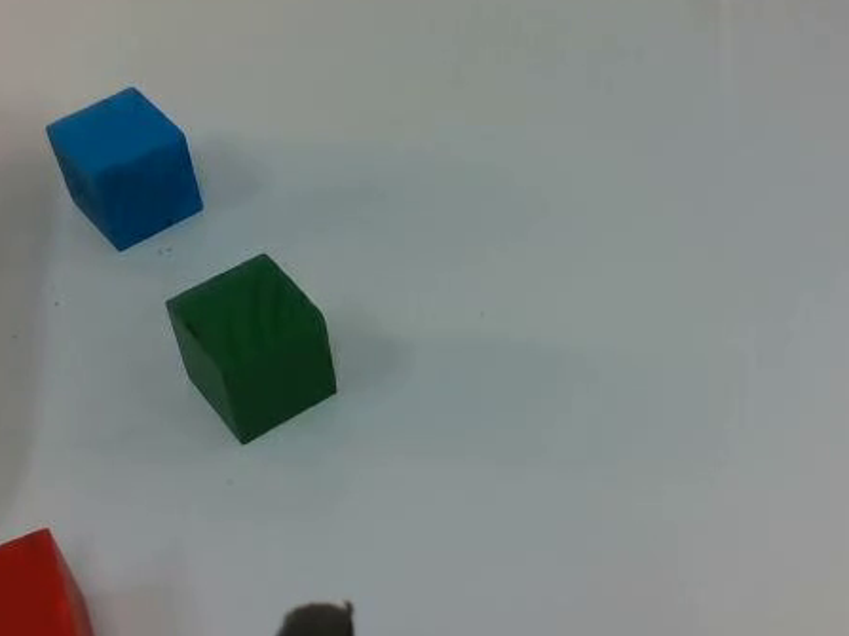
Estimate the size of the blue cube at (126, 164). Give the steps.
Physical size ≈ 6.7 cm
Endpoints: (99, 103), (157, 231)
Apparent size = √((157 − 99)² + (231 − 103)²) = 141 px
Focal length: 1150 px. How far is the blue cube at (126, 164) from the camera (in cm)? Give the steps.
Distance = focal length × physical size ÷ apparent size = 1150 × 6.7 ÷ 141 = 54.6 cm
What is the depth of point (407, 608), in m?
0.44
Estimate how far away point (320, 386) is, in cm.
49.7
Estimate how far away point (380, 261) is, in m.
0.56
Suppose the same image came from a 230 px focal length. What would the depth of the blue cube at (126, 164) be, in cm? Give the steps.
Distance = focal length × physical size ÷ apparent size = 230 × 6.7 ÷ 141 = 10.9 cm
